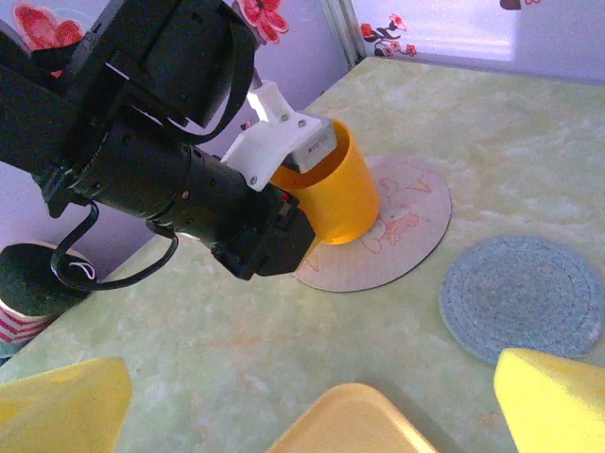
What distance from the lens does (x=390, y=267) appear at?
12.84 inches

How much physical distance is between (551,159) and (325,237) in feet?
0.710

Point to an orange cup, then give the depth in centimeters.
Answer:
(340, 194), 30.3 centimeters

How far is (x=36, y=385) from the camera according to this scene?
0.247 feet

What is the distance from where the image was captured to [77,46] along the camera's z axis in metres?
0.183

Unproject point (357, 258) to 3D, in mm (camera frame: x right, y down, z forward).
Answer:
(49, 29, 347)

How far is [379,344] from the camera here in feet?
0.945

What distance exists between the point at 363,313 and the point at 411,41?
1.433ft

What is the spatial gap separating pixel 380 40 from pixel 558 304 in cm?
50.1

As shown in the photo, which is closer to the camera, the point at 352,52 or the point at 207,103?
the point at 207,103

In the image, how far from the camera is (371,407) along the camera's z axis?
0.257 meters

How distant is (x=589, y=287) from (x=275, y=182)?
238mm

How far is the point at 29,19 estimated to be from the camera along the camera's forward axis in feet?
1.332

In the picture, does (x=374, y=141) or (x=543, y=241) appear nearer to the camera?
(x=543, y=241)

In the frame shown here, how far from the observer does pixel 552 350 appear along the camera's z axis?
233 mm

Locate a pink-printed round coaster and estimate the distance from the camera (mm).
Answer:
[397, 226], 351 mm

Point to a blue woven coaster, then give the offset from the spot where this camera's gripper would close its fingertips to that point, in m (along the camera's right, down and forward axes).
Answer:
(525, 297), offset (0.155, 0.014, 0.167)

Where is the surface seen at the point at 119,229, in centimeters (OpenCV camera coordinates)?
(-28.2, 0.4, 55.5)

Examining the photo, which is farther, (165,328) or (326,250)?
(165,328)

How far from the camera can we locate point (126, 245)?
22.47 inches
